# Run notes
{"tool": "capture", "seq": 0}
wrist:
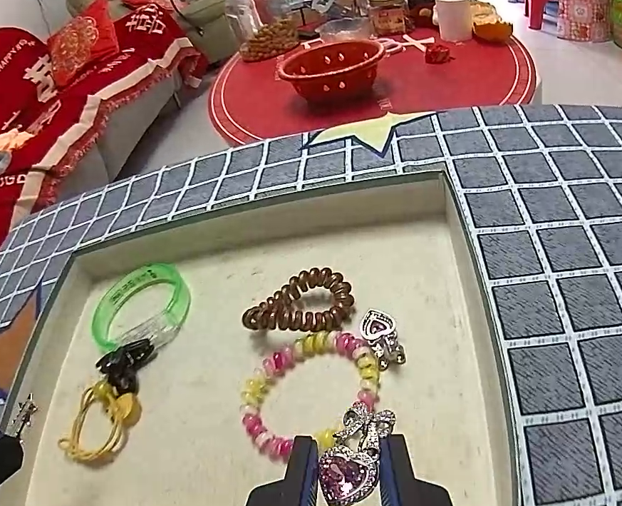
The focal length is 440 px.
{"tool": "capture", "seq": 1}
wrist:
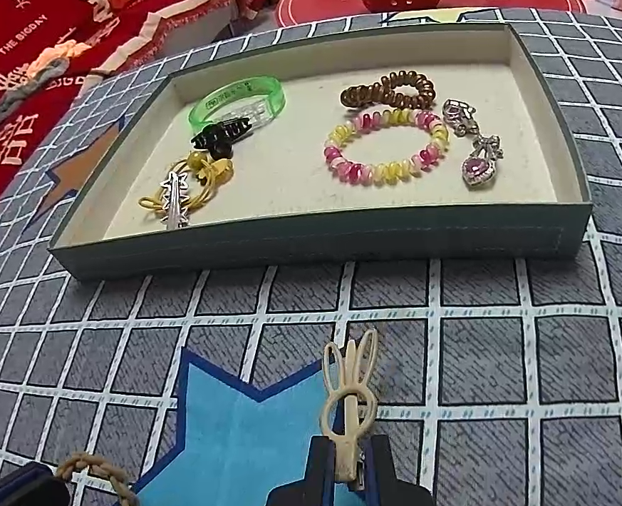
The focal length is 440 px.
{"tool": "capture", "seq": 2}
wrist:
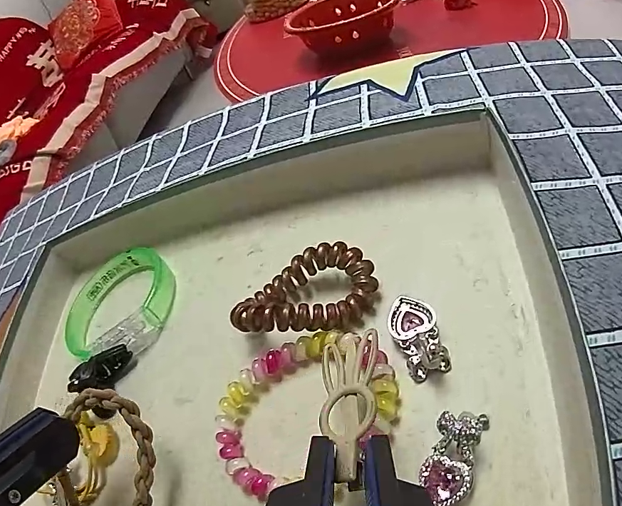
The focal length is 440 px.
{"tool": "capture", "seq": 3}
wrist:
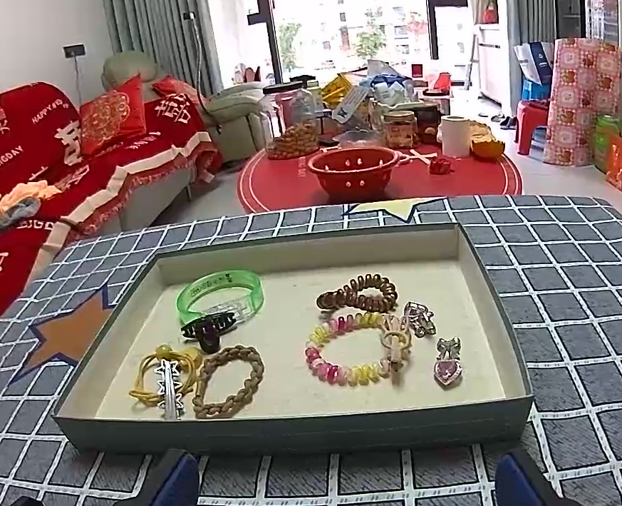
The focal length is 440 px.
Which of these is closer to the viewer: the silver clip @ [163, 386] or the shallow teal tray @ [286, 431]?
The shallow teal tray.

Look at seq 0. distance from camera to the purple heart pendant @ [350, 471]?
~110 mm.

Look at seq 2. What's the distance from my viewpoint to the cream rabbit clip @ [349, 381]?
~144 mm.

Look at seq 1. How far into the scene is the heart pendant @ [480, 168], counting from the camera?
~216 mm.

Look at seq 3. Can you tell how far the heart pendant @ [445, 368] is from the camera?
~257 mm.

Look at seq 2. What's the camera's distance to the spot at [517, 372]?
~140 mm.

